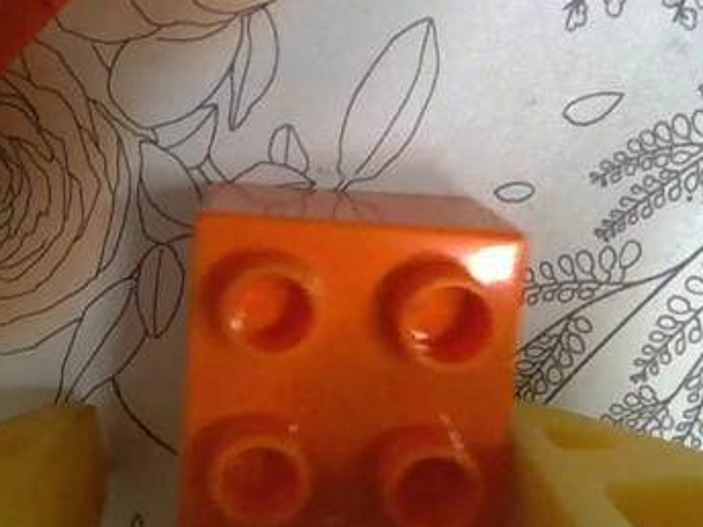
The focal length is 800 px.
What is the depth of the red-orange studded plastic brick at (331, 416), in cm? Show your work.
Physical size ≈ 3.1 cm
Edge pixels: (187, 409), (508, 426)
Apparent size = √((508 - 187)² + (426 - 409)²) = 321 px
Depth = focal length · physical size / apparent size = 800 · 3.1 / 321 = 7.7 cm
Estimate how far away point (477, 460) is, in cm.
7.8
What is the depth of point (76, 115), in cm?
9.1
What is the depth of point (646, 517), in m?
0.071
